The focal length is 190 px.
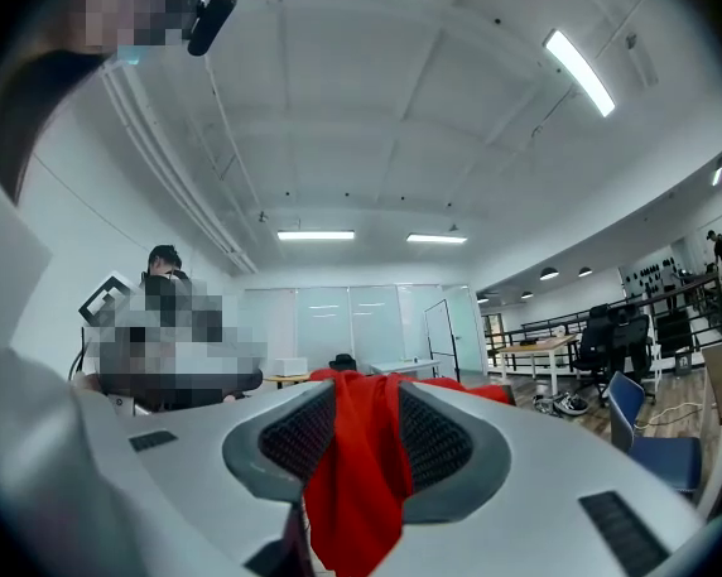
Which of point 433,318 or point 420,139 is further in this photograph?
point 433,318

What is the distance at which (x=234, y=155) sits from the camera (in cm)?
219.8

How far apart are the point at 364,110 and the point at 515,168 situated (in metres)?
2.948

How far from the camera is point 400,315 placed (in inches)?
168.26

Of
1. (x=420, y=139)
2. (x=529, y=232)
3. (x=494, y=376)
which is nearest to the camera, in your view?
(x=420, y=139)

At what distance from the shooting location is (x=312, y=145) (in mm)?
2377

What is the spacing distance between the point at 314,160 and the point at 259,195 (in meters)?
1.275

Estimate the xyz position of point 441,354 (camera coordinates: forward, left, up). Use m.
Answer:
(3.504, -1.588, -1.308)

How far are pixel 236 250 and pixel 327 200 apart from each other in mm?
1907

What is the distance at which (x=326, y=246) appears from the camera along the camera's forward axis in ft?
14.473

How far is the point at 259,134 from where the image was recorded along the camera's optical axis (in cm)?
204.5

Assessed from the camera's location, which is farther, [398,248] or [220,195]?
[398,248]

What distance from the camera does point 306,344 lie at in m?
3.779

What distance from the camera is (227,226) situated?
3.214 m

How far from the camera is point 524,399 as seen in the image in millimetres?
2169

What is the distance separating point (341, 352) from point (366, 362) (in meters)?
0.576

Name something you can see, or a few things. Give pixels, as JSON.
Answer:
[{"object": "red garment", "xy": [362, 505]}]

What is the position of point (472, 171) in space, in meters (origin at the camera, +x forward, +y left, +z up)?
(2.862, -2.048, 2.161)
